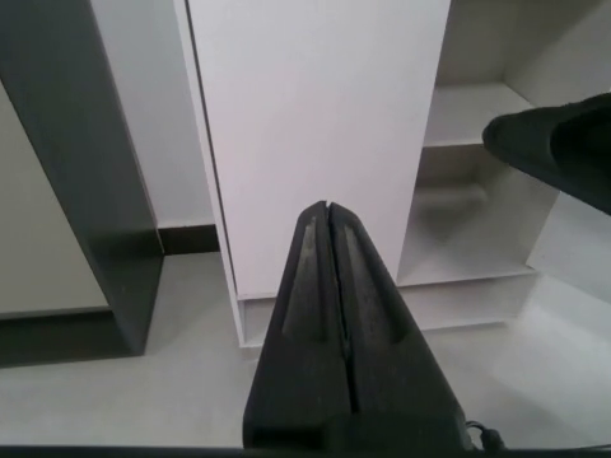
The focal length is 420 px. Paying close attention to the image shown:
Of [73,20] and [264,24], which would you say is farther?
[73,20]

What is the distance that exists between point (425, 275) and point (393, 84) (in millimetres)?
323

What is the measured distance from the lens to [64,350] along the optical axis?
0.654m

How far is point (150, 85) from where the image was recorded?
641mm

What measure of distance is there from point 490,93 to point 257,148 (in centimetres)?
42.2

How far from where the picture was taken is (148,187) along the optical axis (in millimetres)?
764

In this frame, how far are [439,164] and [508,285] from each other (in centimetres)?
25.2

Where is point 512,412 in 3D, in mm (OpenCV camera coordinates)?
(309, 275, 623)

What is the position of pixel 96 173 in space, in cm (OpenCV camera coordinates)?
(-28.5, -7.5, 55.7)

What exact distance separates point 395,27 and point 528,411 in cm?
57.5

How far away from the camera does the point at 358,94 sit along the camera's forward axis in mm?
426

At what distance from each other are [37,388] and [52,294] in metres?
0.188

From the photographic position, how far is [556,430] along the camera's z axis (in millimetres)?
606

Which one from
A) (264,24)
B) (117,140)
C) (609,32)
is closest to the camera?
(264,24)

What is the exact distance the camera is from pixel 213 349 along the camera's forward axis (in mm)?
689

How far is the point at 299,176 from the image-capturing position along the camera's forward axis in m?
0.481

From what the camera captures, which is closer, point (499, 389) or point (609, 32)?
point (609, 32)

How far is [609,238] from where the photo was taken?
545 millimetres

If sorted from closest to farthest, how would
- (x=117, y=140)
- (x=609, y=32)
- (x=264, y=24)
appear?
(x=264, y=24) < (x=609, y=32) < (x=117, y=140)

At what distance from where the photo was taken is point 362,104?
1.422 ft

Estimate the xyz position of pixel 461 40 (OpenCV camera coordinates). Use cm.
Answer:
(24.4, -29.7, 66.1)

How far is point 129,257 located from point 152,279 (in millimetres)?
116

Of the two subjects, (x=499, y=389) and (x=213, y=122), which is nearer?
(x=213, y=122)
